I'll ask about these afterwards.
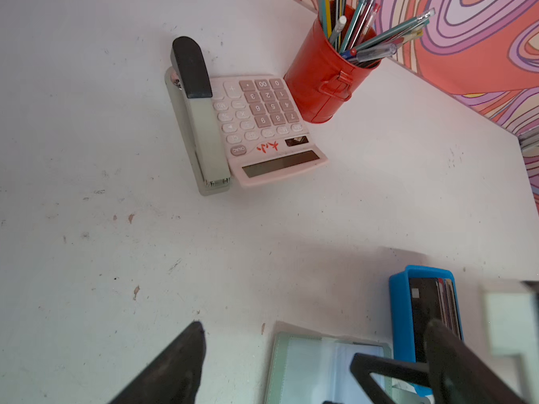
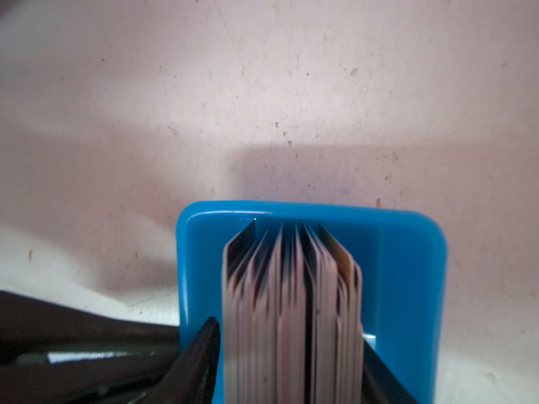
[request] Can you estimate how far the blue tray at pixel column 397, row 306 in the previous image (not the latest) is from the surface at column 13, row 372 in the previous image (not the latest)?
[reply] about 35.6 cm
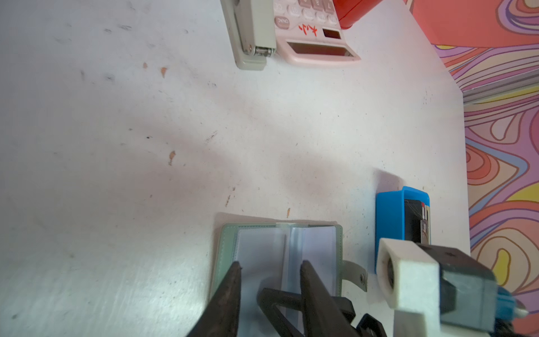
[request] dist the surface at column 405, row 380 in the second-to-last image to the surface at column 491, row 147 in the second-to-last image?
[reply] about 9.7 cm
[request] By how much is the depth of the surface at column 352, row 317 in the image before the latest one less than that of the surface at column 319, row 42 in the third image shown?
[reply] 14.5 cm
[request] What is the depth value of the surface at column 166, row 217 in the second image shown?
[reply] about 13.9 cm
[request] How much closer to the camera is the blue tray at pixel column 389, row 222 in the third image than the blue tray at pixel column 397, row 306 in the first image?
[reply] 5.9 cm
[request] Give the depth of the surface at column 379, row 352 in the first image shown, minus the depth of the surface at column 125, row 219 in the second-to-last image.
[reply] 17.1 cm
